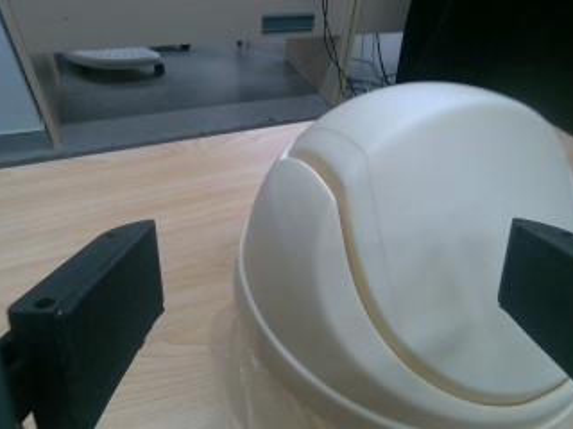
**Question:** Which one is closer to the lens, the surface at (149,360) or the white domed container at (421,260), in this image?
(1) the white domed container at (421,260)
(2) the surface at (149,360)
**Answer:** 1

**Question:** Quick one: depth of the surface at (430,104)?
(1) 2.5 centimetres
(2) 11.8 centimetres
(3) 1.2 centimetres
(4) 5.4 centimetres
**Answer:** 2

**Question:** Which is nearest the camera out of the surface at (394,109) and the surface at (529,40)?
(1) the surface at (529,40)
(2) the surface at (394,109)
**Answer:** 2

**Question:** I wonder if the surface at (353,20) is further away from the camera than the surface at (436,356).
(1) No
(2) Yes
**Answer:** 2

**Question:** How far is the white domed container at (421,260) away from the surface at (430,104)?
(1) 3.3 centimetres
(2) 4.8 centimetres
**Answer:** 2

